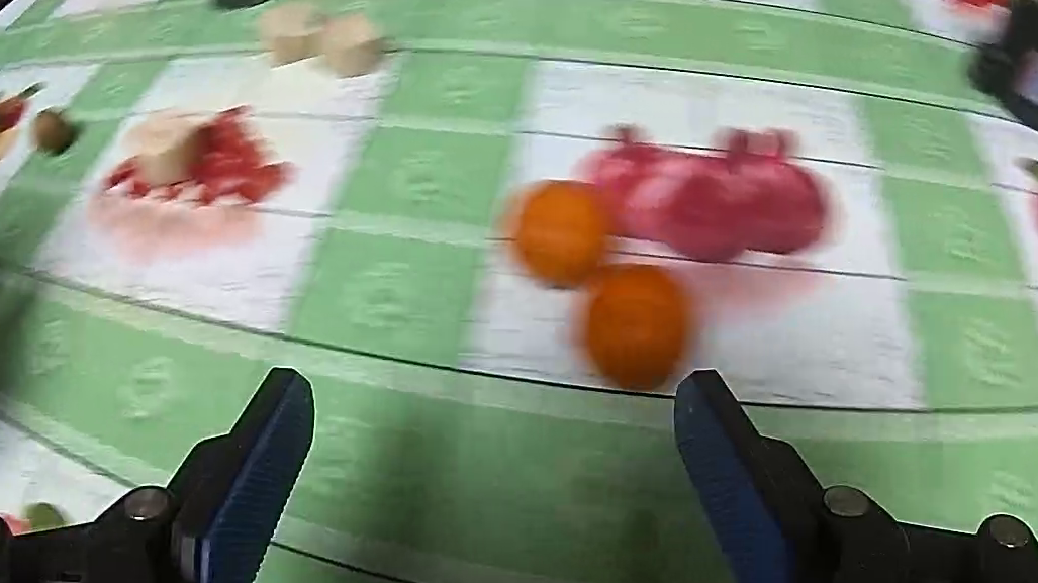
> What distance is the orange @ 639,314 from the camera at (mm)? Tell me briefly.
The estimated depth of the orange @ 639,314 from the camera is 146 millimetres.
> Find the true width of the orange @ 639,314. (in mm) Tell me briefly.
The orange @ 639,314 is roughly 27 millimetres across.
